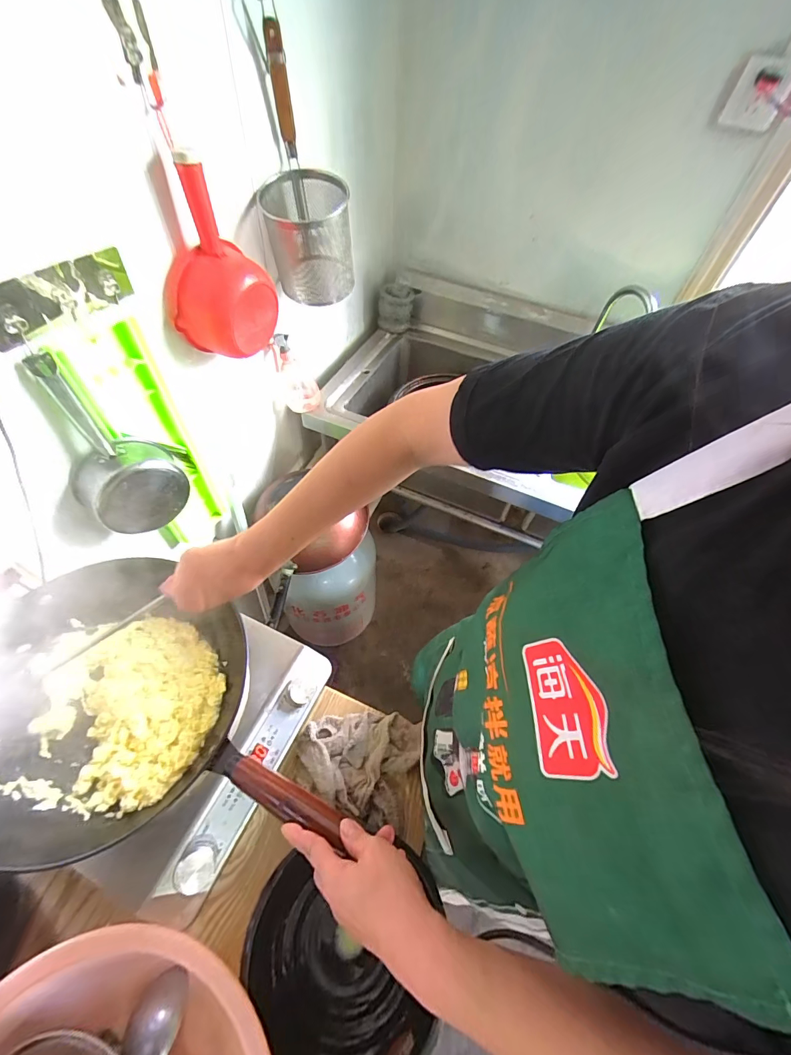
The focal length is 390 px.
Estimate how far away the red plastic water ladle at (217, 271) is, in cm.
59.7
